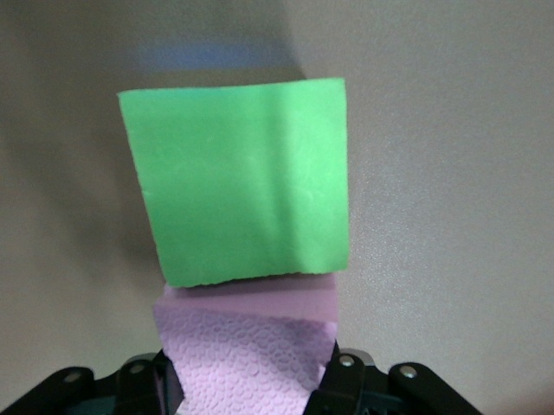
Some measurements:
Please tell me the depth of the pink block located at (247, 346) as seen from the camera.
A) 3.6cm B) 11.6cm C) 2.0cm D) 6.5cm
B)
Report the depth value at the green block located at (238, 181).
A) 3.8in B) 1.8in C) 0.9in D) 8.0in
A)
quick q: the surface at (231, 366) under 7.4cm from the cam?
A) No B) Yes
A)
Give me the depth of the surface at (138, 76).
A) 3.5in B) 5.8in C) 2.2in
B)
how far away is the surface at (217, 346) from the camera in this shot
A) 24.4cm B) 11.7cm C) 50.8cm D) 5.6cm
B)
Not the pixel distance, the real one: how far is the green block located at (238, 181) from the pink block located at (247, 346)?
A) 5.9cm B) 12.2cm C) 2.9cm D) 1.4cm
A)
